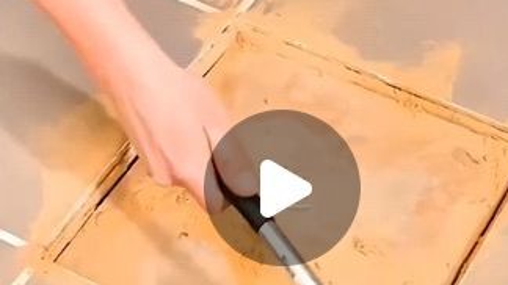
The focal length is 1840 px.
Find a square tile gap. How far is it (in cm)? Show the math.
Pixel: (369, 85)
Edge pixels: (124, 151), (486, 226)
Apparent span = sqrt((486 - 124)^2 + (226 - 151)^2) = 370 px
Actual span: about 28.0 cm
Depth = focal length * actual span / apparent span = 1840 * 28.0 / 370 = 139.2 cm
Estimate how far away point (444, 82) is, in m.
1.403
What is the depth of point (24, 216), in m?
1.298
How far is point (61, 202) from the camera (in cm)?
130.6
